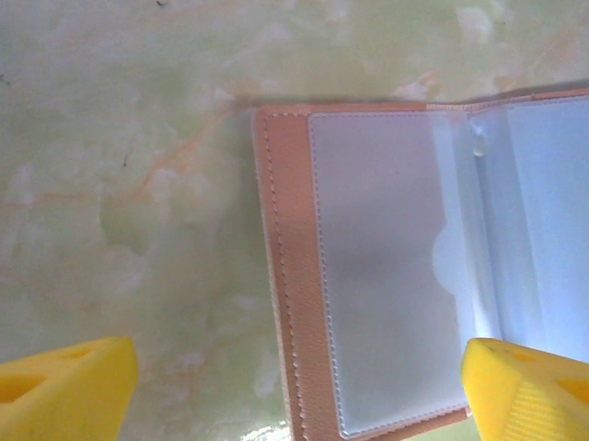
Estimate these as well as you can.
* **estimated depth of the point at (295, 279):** 11.7 centimeters
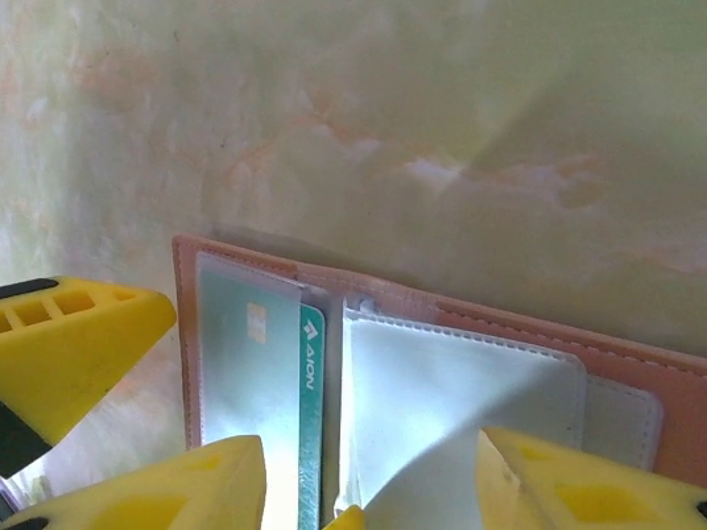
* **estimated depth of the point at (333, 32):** 12.4 centimeters
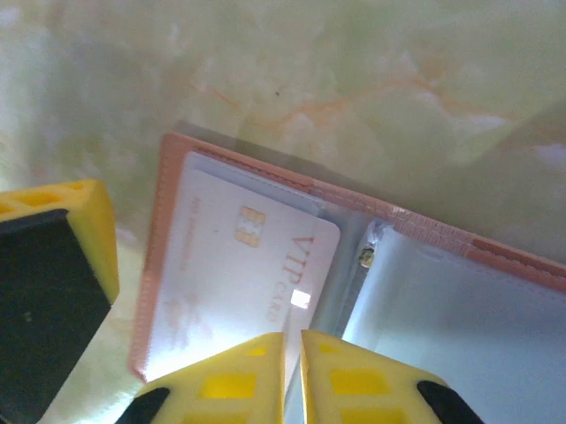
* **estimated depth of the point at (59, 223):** 8.3 centimeters
